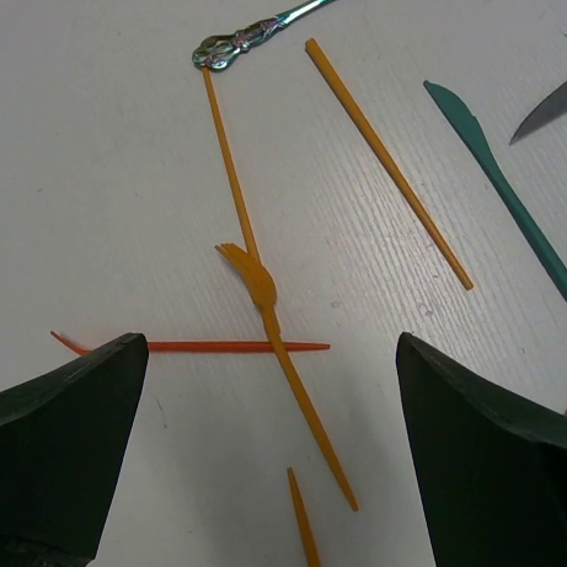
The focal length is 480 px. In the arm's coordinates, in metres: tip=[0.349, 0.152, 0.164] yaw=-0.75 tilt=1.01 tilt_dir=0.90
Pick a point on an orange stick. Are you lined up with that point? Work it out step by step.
Orange stick: pixel (335, 83)
Where the gripper would land if it went straight down: (310, 349)
Gap right in the picture ~ 0.017 m
Gap up in the picture ~ 0.169 m
Picture right, in the arm's axes = (cos(yaw), sin(yaw)) = (cos(-0.75), sin(-0.75)) = (0.732, -0.682)
Picture up, in the arm's axes = (-sin(yaw), cos(yaw)) = (0.682, 0.732)
Move = gap right * picture right + gap up * picture up = 0.017 * (0.732, -0.682) + 0.169 * (0.682, 0.732) = (0.128, 0.112) m
Target = tip + move = (0.349, 0.152) + (0.128, 0.112) = (0.477, 0.264) m
Length of the move = sqrt(0.128**2 + 0.112**2) = 0.170 m
Lined up (within 0.02 m)? 0.170 >= 0.02, so no
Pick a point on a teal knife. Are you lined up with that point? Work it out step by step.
Teal knife: pixel (453, 107)
Where the gripper would land if it went straight down: (310, 349)
Gap right in the picture ~ 0.089 m
Gap up in the picture ~ 0.150 m
Picture right, in the arm's axes = (cos(yaw), sin(yaw)) = (cos(-0.75), sin(-0.75)) = (0.732, -0.682)
Picture up, in the arm's axes = (-sin(yaw), cos(yaw)) = (0.682, 0.732)
Move = gap right * picture right + gap up * picture up = 0.089 * (0.732, -0.682) + 0.150 * (0.682, 0.732) = (0.167, 0.049) m
Target = tip + move = (0.349, 0.152) + (0.167, 0.049) = (0.516, 0.201) m
Length of the move = sqrt(0.167**2 + 0.049**2) = 0.174 m
Lined up (within 0.02 m)? 0.174 >= 0.02, so no
